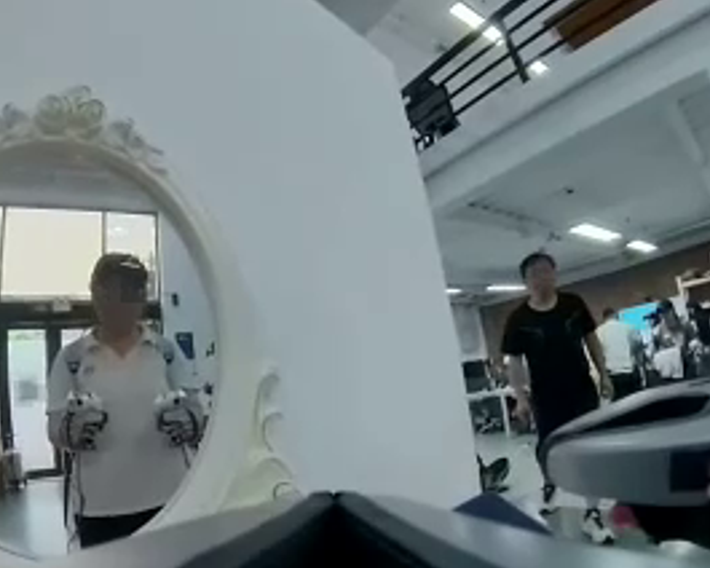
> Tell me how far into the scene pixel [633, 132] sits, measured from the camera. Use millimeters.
2302 millimeters
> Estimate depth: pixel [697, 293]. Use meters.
4.515 meters
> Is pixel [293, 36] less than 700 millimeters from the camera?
No
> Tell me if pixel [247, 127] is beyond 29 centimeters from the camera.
Yes
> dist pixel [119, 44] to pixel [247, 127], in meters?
0.264 meters
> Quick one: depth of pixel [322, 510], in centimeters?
9.6 centimeters
